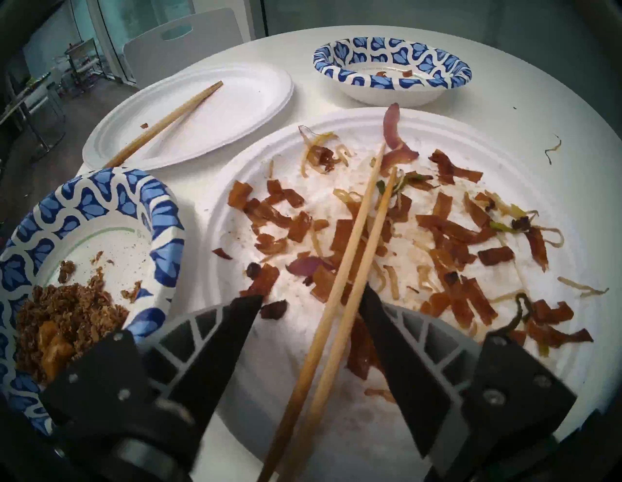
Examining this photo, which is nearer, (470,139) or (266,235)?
(266,235)

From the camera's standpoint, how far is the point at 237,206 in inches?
6.25

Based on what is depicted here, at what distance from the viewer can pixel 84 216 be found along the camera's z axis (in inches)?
6.09

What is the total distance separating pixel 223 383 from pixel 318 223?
104 millimetres

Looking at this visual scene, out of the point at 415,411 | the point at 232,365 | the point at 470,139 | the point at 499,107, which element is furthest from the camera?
the point at 499,107

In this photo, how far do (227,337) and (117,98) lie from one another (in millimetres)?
3807

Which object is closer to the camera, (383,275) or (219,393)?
(219,393)

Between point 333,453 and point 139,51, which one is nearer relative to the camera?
point 333,453

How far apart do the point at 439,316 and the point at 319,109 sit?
23.6 cm

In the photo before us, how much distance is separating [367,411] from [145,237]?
0.168m

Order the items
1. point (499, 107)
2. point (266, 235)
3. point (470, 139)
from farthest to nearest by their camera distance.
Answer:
point (499, 107) → point (470, 139) → point (266, 235)

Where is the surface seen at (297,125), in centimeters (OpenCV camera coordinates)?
(-0.9, -9.5, 19.9)

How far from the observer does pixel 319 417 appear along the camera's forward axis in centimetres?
8.4

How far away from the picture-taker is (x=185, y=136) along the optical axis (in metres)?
0.243

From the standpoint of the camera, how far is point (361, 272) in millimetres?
124

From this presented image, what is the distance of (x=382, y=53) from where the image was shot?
301mm

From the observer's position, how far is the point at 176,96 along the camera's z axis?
319mm

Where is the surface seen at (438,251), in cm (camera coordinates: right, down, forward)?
(7.9, 1.0, 13.8)

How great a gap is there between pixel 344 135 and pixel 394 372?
0.183 metres

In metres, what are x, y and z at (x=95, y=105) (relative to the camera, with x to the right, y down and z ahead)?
(-2.800, -1.714, 2.503)

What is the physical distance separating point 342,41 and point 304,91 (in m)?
0.093

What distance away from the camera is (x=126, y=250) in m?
0.156

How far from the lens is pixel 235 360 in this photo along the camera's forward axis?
9.1 cm
